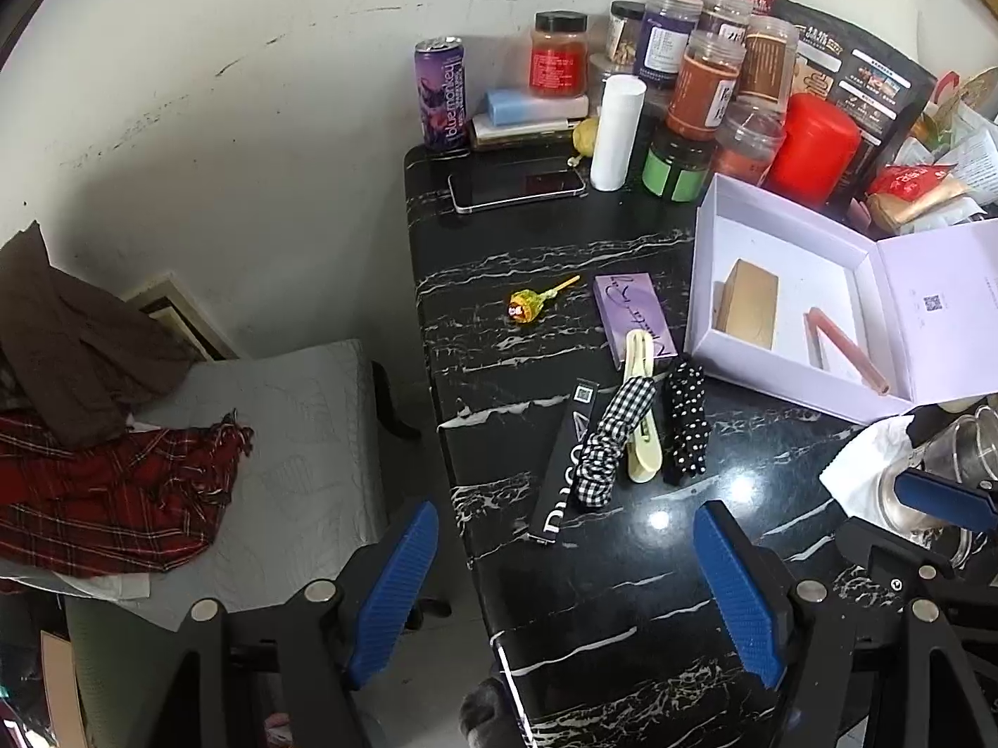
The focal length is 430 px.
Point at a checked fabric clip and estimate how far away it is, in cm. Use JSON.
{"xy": [604, 447], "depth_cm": 28.2}
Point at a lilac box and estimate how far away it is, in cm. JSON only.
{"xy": [627, 301], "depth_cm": 36.0}
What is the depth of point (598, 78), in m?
0.418
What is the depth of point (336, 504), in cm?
54.1
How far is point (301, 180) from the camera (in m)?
0.460
